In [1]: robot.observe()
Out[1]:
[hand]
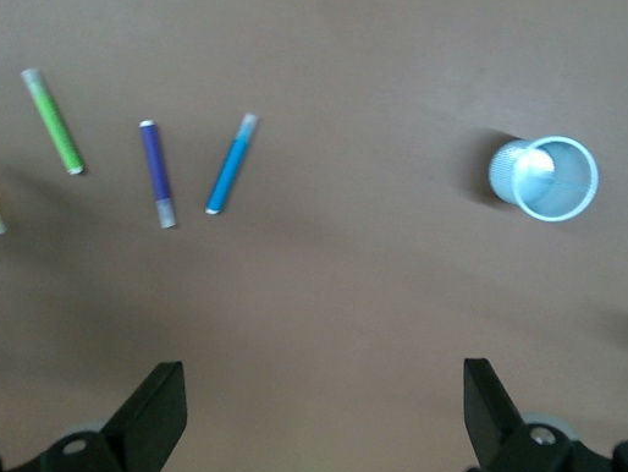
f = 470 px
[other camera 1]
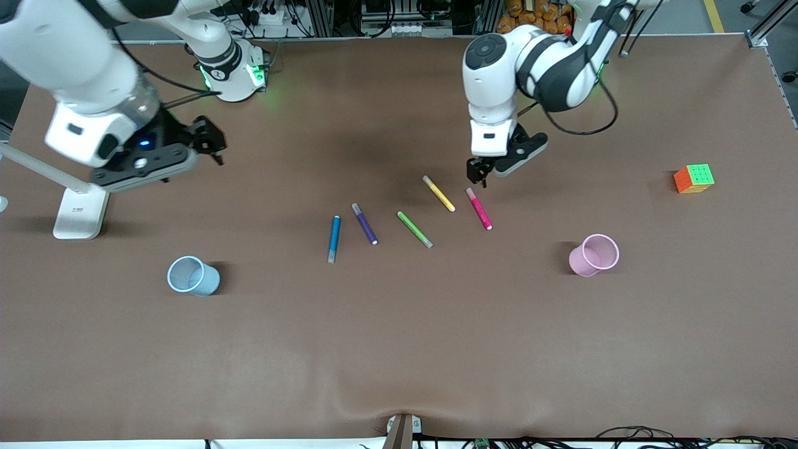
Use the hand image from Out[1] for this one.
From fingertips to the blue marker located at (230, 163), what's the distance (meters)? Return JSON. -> {"answer_m": 0.445}
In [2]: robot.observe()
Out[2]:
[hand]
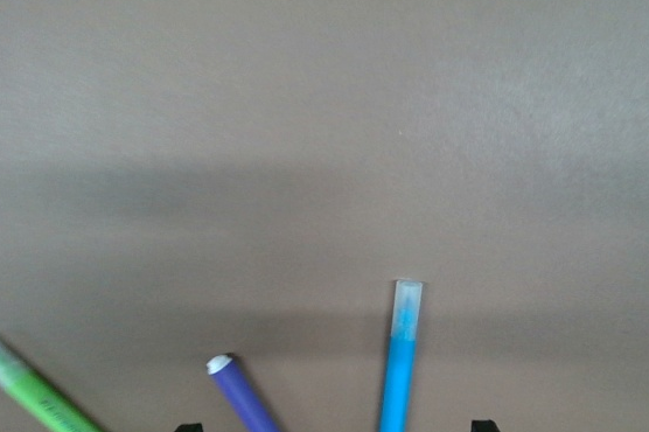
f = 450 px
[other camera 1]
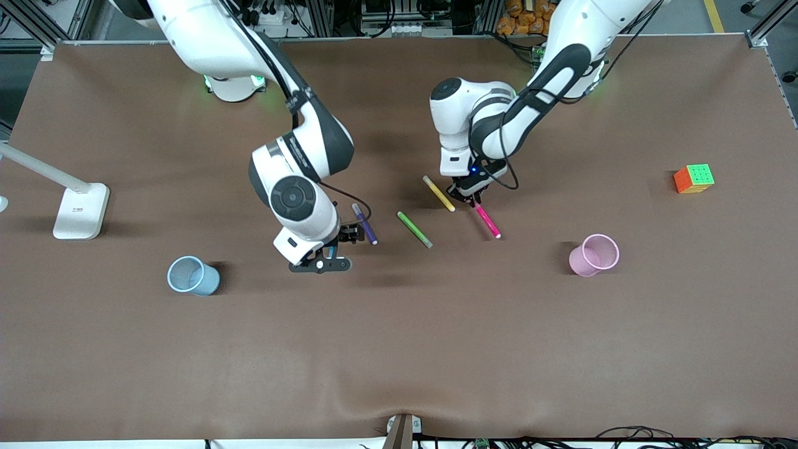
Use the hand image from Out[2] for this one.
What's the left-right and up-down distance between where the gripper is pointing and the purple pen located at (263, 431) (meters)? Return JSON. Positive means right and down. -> {"right_m": -0.055, "down_m": 0.060}
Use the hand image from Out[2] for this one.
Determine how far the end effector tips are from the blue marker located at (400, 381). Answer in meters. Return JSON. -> {"answer_m": 0.119}
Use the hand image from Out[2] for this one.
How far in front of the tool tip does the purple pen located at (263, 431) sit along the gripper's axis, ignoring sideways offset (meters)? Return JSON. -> {"answer_m": 0.117}
